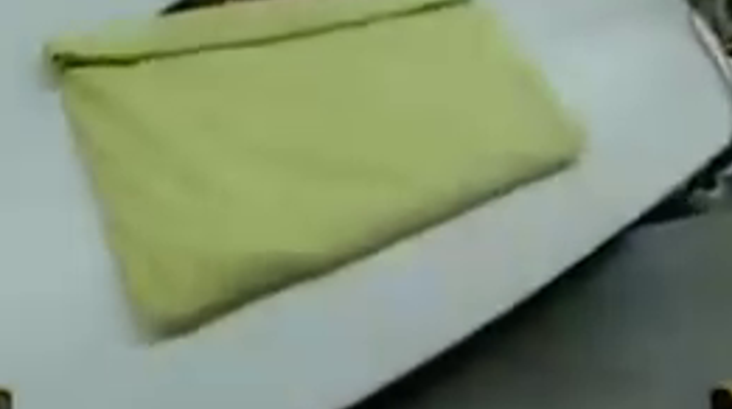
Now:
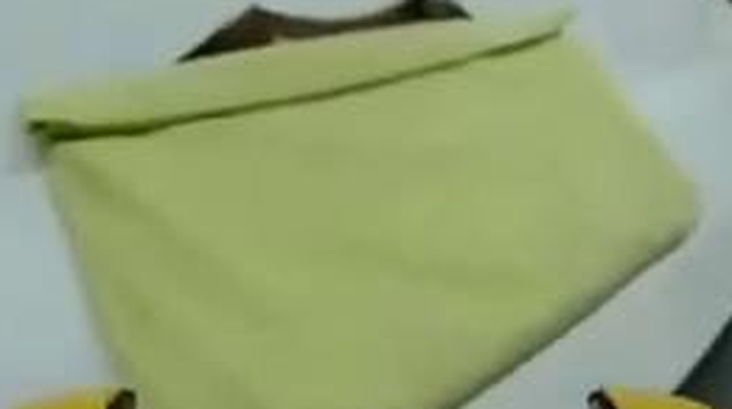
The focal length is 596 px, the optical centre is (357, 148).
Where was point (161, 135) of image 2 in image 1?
[142, 67]
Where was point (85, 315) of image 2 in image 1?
[87, 182]
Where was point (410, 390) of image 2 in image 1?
[314, 241]
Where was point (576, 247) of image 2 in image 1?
[462, 158]
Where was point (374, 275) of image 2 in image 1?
[293, 163]
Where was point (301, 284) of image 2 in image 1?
[239, 165]
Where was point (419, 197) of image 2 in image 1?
[333, 113]
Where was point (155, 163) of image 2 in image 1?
[140, 84]
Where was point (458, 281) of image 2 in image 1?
[358, 172]
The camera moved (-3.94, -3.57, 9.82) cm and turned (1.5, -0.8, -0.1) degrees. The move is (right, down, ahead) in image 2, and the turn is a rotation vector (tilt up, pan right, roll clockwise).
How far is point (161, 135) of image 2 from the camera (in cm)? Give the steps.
Same point in image 1: (142, 67)
Lens distortion: too large to triangulate
Depth ≈ 24.9 cm
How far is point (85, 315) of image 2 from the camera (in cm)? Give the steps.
Same point in image 1: (87, 182)
Lens distortion: too large to triangulate
Depth ≈ 19.7 cm
